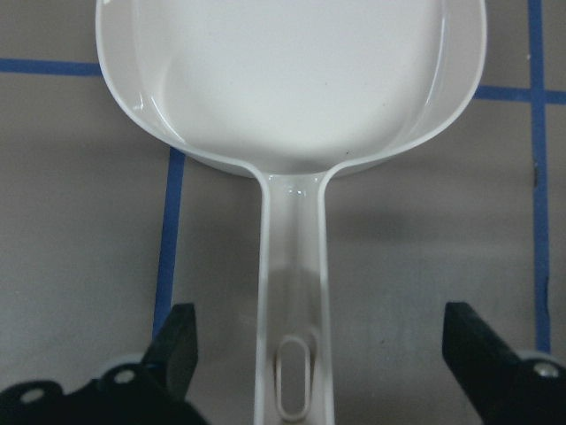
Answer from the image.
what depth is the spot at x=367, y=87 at about 0.271 m
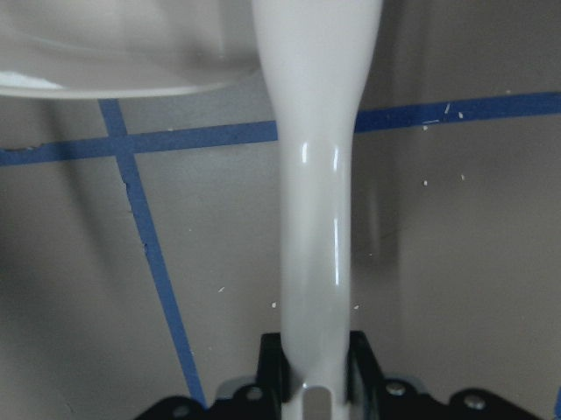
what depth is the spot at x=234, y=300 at about 0.240 m
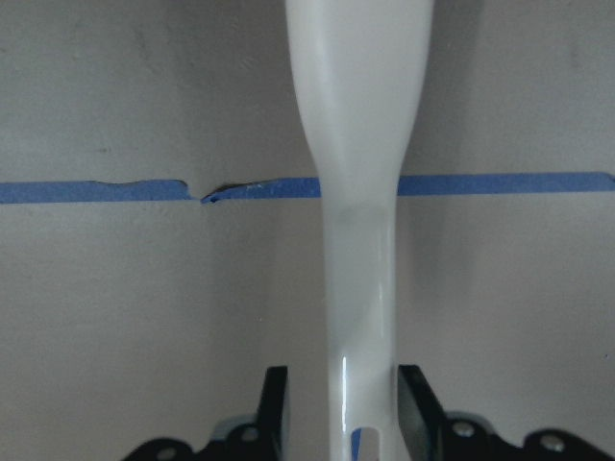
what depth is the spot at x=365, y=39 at about 0.115 m
